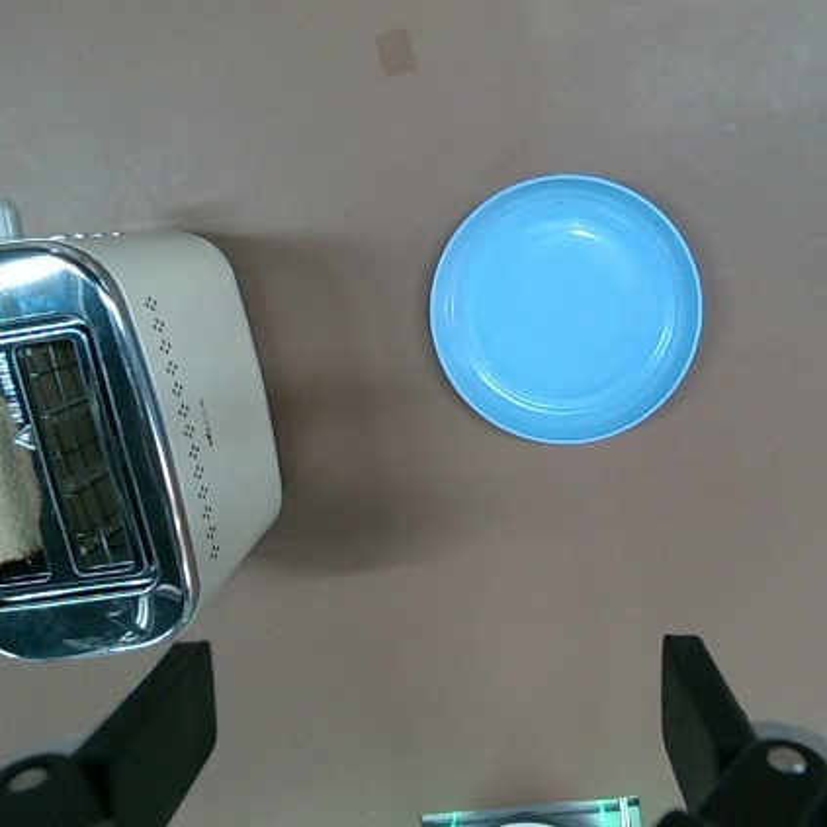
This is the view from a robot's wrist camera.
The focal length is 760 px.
Which side edge of the frame is the toaster farthest from: right or left?

right

If the toaster swapped spots with whatever lies at the centre of the frame, would the centre item head right or left?

left

Is the right half of the image free of the blue plate at (565, 313)?

no

